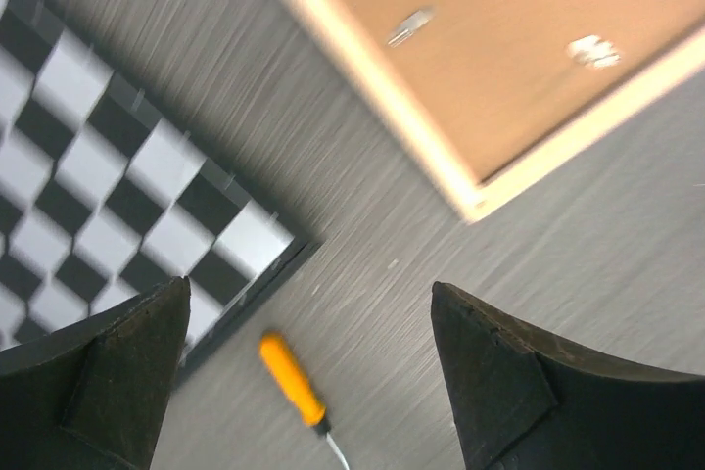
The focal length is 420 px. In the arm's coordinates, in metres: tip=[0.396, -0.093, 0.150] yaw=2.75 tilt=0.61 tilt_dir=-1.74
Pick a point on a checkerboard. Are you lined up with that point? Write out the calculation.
Checkerboard: pixel (49, 196)
Going straight down, the gripper lands at: (343, 210)
Gap right in the picture ≈ -0.193 m
Gap up in the picture ≈ 0.008 m
Picture right, in the arm's axes = (cos(yaw), sin(yaw)) = (cos(2.75), sin(2.75)) = (-0.924, 0.382)
Picture up, in the arm's axes = (-sin(yaw), cos(yaw)) = (-0.382, -0.924)
Move = gap right × picture right + gap up × picture up = -0.193 × (-0.924, 0.382) + 0.008 × (-0.382, -0.924) = (0.175, -0.081) m
Target = tip + move = (0.396, -0.093) + (0.175, -0.081) = (0.571, -0.174) m
Distance to move = √(0.175² + (-0.081)²) = 0.193 m
Lined up (within 0.02 m)? 0.193 ≥ 0.02, so no
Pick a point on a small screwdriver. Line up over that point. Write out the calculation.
Small screwdriver: pixel (291, 377)
Going straight down, the gripper lands at: (343, 210)
Gap right in the picture ≈ -0.035 m
Gap up in the picture ≈ -0.122 m
Picture right, in the arm's axes = (cos(yaw), sin(yaw)) = (cos(2.75), sin(2.75)) = (-0.924, 0.382)
Picture up, in the arm's axes = (-sin(yaw), cos(yaw)) = (-0.382, -0.924)
Move = gap right × picture right + gap up × picture up = -0.035 × (-0.924, 0.382) + (-0.122) × (-0.382, -0.924) = (0.079, 0.099) m
Target = tip + move = (0.396, -0.093) + (0.079, 0.099) = (0.475, 0.006) m
Distance to move = √(0.079² + 0.099²) = 0.127 m
Lined up to begin with (within 0.02 m)? 0.127 ≥ 0.02, so no
